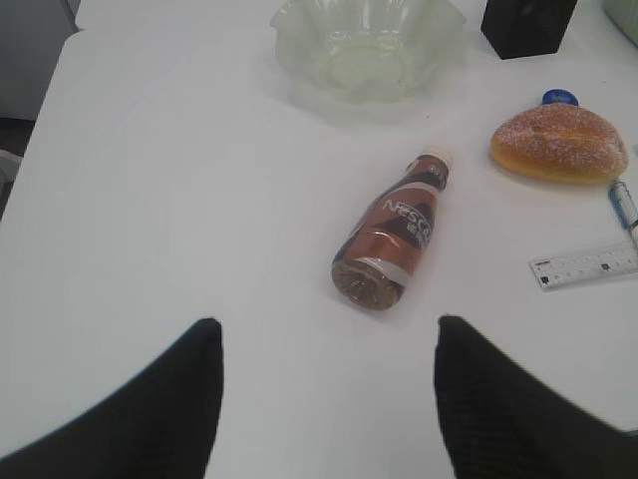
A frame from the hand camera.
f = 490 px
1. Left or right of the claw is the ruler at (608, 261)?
right
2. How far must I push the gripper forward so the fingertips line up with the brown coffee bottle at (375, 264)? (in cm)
21.2
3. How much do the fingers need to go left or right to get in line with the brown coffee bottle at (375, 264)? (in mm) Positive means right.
35
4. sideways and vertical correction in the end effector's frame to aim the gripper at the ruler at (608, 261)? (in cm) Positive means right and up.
23.4, -10.4
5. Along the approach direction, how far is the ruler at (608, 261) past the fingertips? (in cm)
27.0
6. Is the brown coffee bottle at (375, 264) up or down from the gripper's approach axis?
down
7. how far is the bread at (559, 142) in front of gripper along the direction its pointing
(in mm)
325
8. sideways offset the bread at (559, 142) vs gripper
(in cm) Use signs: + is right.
20.3
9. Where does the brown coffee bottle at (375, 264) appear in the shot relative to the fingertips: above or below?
above
